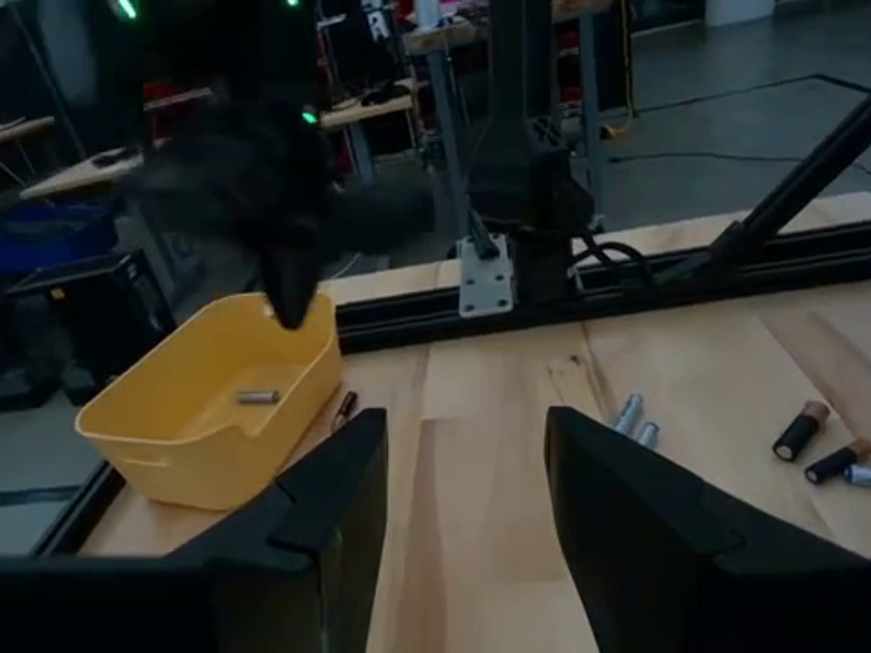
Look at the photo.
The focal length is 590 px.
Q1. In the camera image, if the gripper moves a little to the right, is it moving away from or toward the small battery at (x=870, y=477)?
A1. Toward

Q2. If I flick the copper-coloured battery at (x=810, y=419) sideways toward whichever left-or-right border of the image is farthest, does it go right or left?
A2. Left

